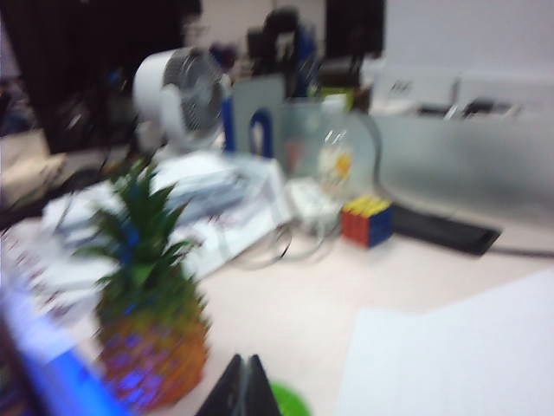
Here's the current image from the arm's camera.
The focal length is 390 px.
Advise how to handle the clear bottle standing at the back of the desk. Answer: Grip it gently and keep it upright.
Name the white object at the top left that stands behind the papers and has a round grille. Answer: A white fan.
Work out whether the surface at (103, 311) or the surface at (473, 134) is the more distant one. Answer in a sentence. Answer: When the surface at (103, 311) and the surface at (473, 134) are compared by camera distance, the farther is the surface at (473, 134).
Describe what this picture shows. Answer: A blurry view of a cluttered desk with a pineapple, a colourful puzzle cube, a clear bottle, a white fan, papers and cables, with a dark gripper tip at the bottom edge.
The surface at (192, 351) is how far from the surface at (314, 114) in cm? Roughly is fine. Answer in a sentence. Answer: The distance separating the surface at (314, 114) and the surface at (192, 351) is roughly 63 centimetres.
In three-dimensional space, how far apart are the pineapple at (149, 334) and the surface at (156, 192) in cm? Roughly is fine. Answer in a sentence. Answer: Measured in 3D, the distance from the pineapple at (149, 334) to the surface at (156, 192) is 12 centimetres.
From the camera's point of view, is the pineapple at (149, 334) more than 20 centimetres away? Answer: yep
